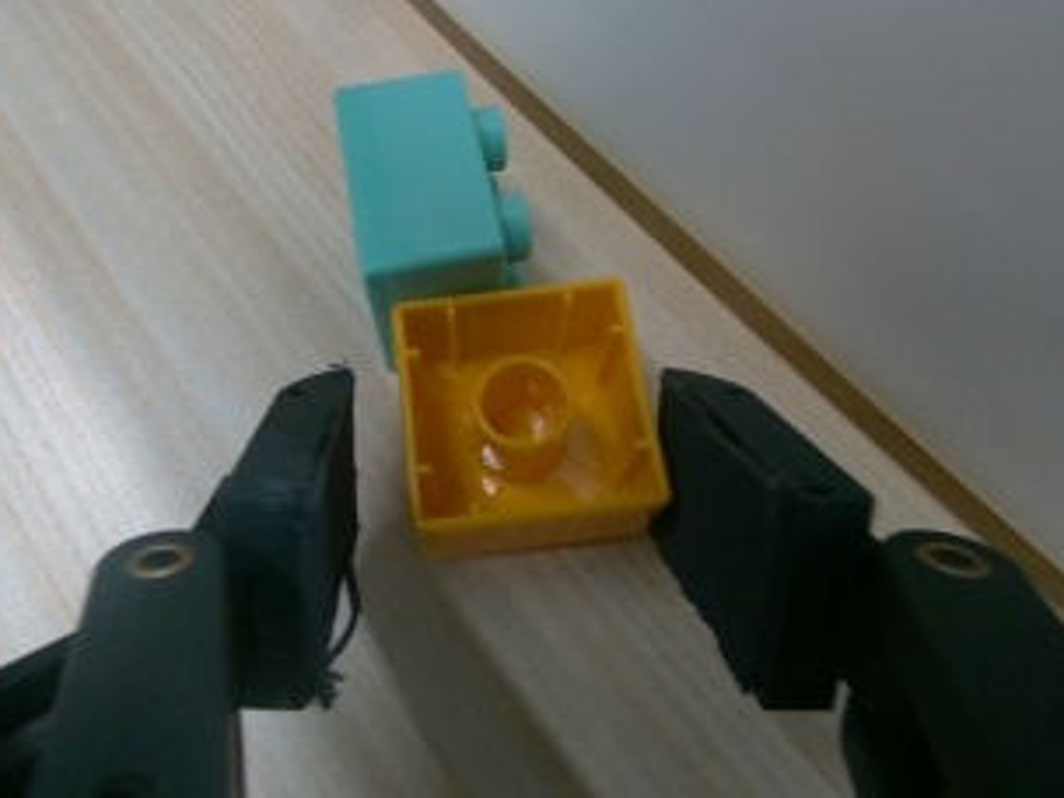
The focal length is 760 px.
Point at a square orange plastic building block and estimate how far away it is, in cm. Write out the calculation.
Pixel: (547, 404)
Endpoints: (407, 432), (646, 404)
Span in pixels = sqrt((646 - 407)^2 + (432 - 404)^2) = 241 px
Physical span: about 2.7 cm
Depth = focal length * physical span / span in pixels = 760 * 2.7 / 241 = 8.5 cm
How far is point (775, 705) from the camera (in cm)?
7.4
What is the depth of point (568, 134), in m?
0.142
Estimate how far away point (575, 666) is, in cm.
10.6
